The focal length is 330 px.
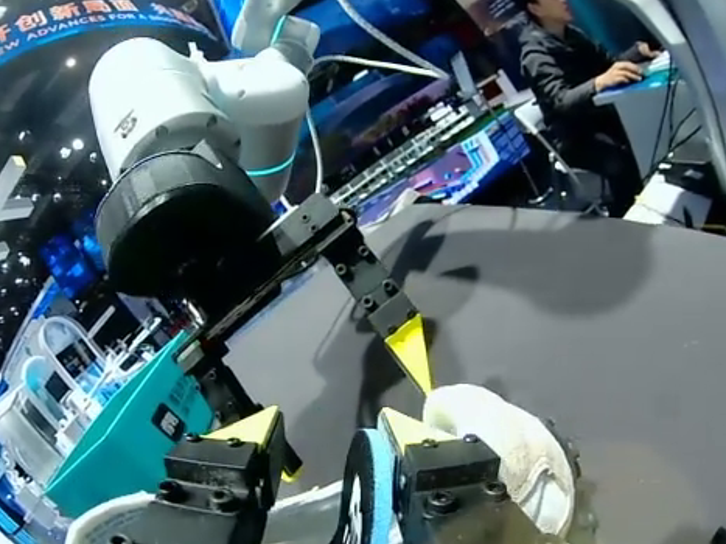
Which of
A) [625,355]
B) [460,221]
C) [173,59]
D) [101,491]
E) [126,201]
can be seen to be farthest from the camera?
[460,221]

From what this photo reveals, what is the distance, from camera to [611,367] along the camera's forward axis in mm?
165

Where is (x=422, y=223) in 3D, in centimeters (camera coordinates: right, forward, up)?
(12.8, 70.0, 10.6)

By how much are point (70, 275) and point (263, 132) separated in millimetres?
5965

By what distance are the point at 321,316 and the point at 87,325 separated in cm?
557.2

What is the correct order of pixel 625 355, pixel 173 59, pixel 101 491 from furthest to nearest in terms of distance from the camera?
1. pixel 101 491
2. pixel 173 59
3. pixel 625 355

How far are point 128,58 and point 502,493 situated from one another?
352 mm

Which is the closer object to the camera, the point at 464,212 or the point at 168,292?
the point at 168,292

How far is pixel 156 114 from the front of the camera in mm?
157

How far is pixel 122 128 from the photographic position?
0.156m

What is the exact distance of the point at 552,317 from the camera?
0.242 meters

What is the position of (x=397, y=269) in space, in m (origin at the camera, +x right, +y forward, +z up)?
(0.058, 0.560, 0.004)

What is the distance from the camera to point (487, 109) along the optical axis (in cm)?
227.6

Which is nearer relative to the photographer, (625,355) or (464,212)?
(625,355)

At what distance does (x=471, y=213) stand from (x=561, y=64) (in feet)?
3.227

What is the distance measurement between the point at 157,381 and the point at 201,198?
456 mm

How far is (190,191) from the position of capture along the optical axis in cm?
10.9

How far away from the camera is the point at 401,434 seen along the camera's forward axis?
0.286 ft

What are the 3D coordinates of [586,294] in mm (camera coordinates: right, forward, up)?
(191, 233, -16)

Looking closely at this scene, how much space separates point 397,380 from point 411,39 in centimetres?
274.1

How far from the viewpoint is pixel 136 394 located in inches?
14.33

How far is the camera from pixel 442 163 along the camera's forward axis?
236.2 centimetres
